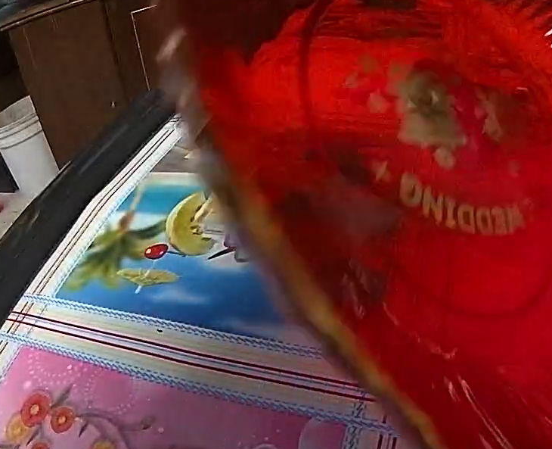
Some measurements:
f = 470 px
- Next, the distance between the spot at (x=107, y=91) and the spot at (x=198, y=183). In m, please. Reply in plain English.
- The spot at (x=198, y=183) lies at a distance from the spot at (x=107, y=91) of about 1.31m.
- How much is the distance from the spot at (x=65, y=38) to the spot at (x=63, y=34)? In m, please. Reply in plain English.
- From the spot at (x=65, y=38) to the spot at (x=63, y=34) it is 0.02m.
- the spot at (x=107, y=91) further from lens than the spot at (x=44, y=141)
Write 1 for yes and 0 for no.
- 0
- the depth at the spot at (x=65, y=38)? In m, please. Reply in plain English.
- The image puts the spot at (x=65, y=38) at a depth of 1.26m.
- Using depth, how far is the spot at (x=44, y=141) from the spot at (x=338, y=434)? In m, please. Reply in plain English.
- The vector from the spot at (x=44, y=141) to the spot at (x=338, y=434) has a length of 1.78m.
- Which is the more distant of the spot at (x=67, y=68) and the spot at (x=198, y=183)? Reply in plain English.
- Checking the spot at (x=67, y=68) against the spot at (x=198, y=183), the farther from the camera turns out to be the spot at (x=67, y=68).
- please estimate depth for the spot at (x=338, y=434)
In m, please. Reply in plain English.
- The scene depth at the spot at (x=338, y=434) is 0.11m.
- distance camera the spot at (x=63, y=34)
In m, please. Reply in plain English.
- Measured from the camera, the spot at (x=63, y=34) is 1.25m away.
